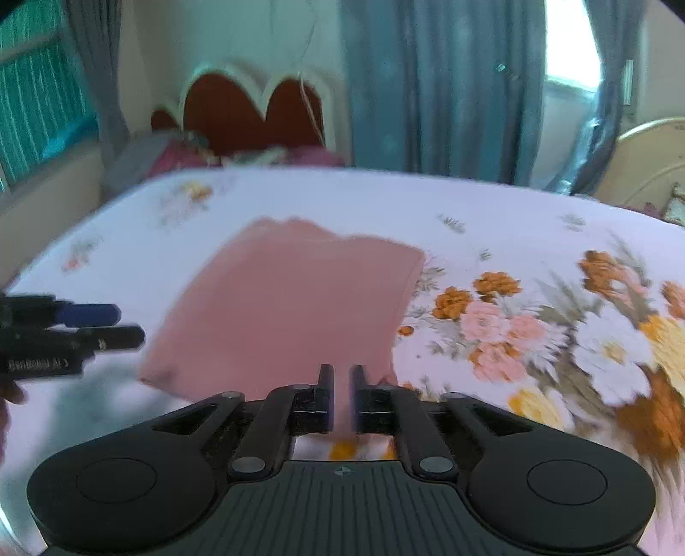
[request] Pixel <317, 303> and pixel <367, 211>: which one is nearer to the camera?
[reply] Pixel <317, 303> is closer.
[request] Estimate the true distance between pixel <290, 357> and pixel <528, 169>. Round it.
[reply] 121 centimetres or so.
[request] Looking at this photo, is pixel <322, 153> farther from the camera than pixel <209, 247>? Yes or no?
[reply] yes
